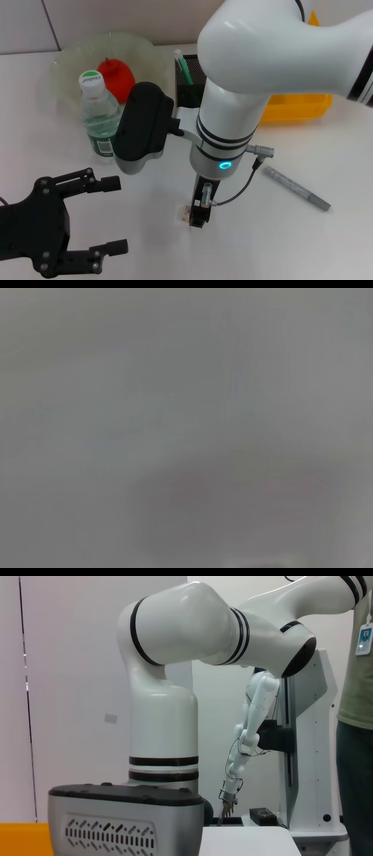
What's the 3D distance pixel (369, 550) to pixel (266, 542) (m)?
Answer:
0.048
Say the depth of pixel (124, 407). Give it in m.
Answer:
0.209
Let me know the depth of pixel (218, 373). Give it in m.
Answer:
0.214
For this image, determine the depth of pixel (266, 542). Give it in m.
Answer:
0.205
